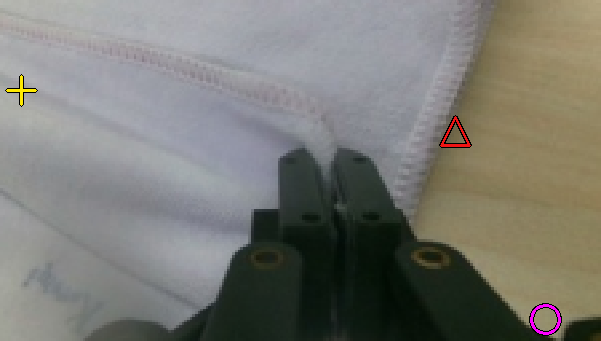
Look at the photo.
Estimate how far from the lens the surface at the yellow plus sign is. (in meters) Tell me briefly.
I'd estimate 0.145 m.
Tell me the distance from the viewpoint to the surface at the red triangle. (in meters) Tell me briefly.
It's 0.102 m away.
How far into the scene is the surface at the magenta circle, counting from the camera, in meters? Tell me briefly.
It's 0.096 m away.
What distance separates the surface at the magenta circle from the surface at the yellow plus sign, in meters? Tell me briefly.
approx 0.163 m
